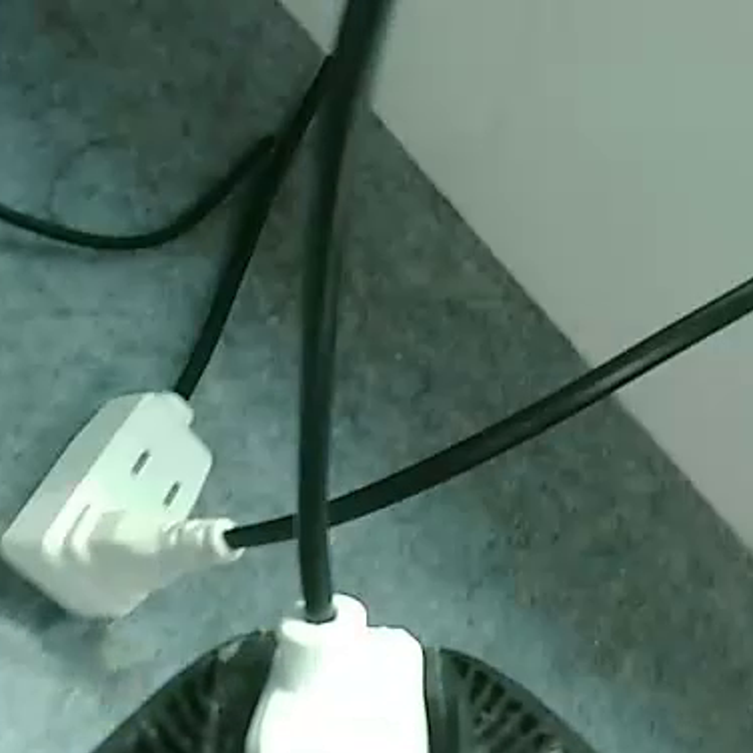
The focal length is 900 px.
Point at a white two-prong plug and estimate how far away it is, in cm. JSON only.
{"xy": [103, 535], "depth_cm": 22.2}
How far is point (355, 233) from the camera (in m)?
0.332
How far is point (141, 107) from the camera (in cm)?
28.9
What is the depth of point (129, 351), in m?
0.268
